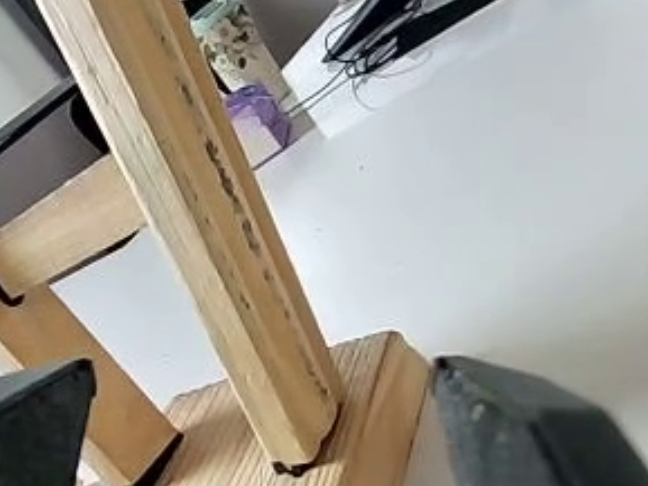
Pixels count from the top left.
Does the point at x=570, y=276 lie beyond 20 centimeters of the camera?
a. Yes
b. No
a. Yes
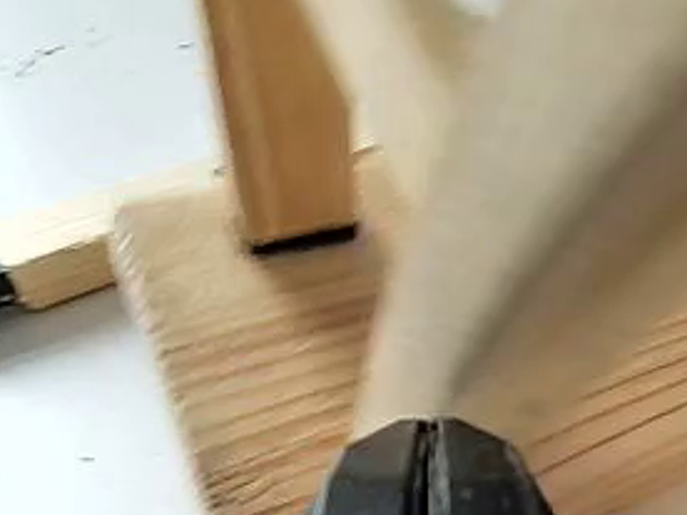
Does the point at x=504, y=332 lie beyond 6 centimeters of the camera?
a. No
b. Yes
b. Yes
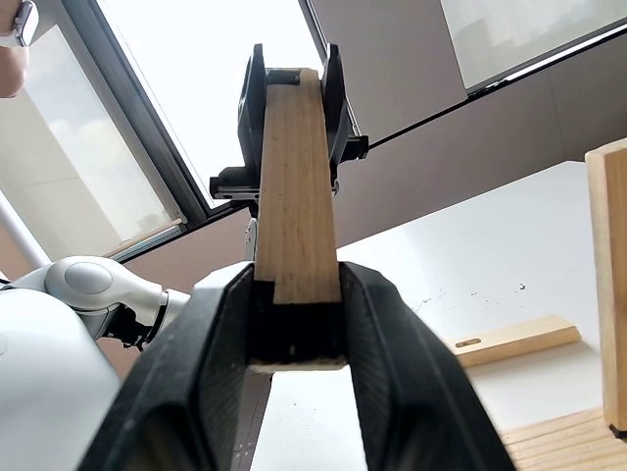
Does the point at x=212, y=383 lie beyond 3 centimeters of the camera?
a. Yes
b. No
a. Yes
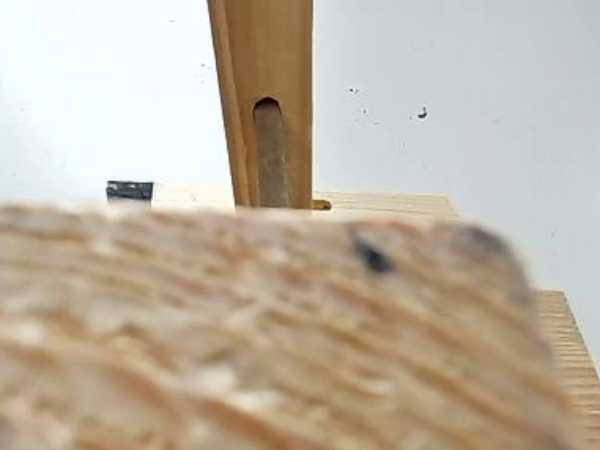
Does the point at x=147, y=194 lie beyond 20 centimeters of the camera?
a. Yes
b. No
a. Yes
